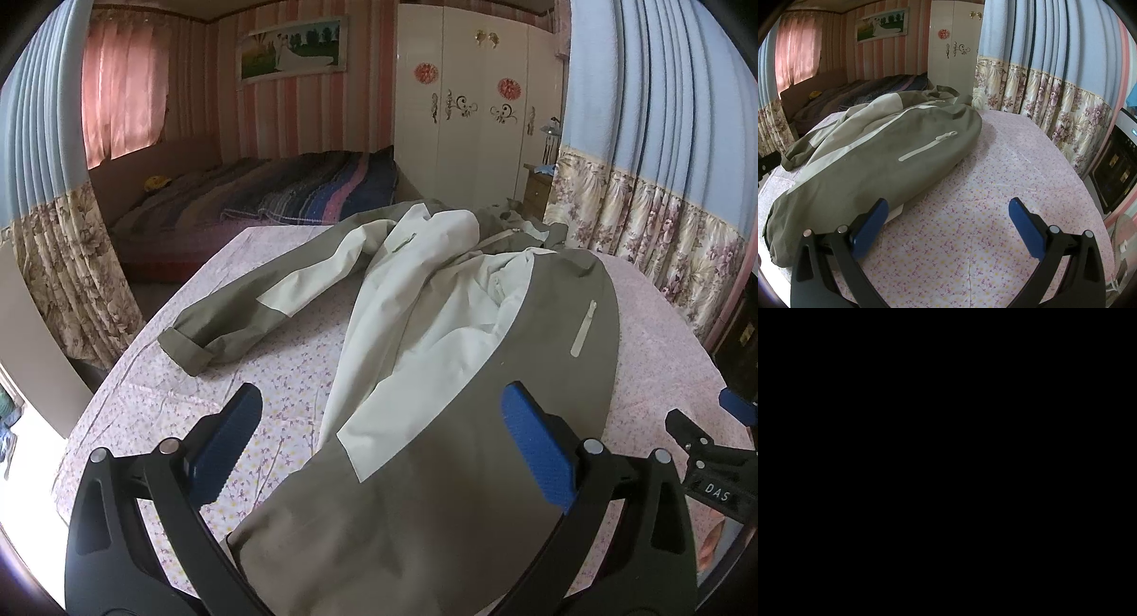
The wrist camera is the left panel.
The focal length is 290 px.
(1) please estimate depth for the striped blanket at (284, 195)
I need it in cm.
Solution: 152.4 cm
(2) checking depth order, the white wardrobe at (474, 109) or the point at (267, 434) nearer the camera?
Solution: The point at (267, 434)
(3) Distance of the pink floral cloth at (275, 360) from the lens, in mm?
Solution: 329 mm
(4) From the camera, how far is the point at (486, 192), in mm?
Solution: 2608 mm
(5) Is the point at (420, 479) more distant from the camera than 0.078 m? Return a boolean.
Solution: True
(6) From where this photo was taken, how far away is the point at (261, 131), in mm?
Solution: 2881 mm
